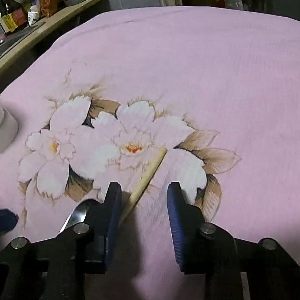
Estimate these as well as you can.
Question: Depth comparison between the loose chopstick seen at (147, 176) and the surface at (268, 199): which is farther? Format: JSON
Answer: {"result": "loose chopstick seen at (147, 176)"}

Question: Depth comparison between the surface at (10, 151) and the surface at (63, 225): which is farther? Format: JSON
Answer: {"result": "surface at (10, 151)"}

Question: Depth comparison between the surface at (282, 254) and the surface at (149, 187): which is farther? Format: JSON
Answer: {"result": "surface at (149, 187)"}

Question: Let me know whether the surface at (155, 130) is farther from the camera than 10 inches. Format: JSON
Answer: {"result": false}

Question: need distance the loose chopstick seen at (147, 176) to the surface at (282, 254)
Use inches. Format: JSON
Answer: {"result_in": 3.7}

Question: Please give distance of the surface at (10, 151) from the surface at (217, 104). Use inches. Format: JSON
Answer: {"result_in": 8.3}

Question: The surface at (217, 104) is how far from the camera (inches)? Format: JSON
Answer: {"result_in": 6.3}

